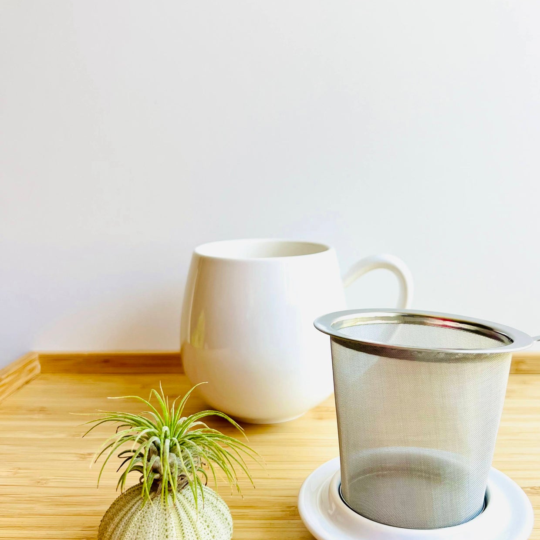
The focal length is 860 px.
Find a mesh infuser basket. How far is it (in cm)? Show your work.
Position in the image: (418, 411)
Endpoints: (413, 527), (423, 313)
Span in the image = √((423 − 413)² + (527 − 313)²) = 214 px
Actual span ≈ 8.5 cm
Depth = focal length × actual span / span in the image = 860 × 8.5 / 214 = 34.2 cm
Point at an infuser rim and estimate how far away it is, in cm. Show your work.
Position in the image: (420, 318)
Endpoints: (315, 323), (533, 340)
Span in the image = √((533 − 315)² + (340 − 323)²) = 219 px
Actual span ≈ 9.4 cm
Depth = focal length × actual span / span in the image = 860 × 9.4 / 219 = 36.9 cm
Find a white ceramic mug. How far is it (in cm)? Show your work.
Position in the image: (267, 323)
Endpoints: (201, 393), (334, 251)
Span in the image = √((334 − 201)² + (393 − 251)²) = 195 px
Actual span ≈ 10.1 cm
Depth = focal length × actual span / span in the image = 860 × 10.1 / 195 = 44.5 cm
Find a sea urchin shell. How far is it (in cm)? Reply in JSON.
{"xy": [163, 533], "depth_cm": 32.2}
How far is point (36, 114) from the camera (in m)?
0.562
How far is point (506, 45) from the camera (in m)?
0.552
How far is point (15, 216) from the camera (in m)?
0.571
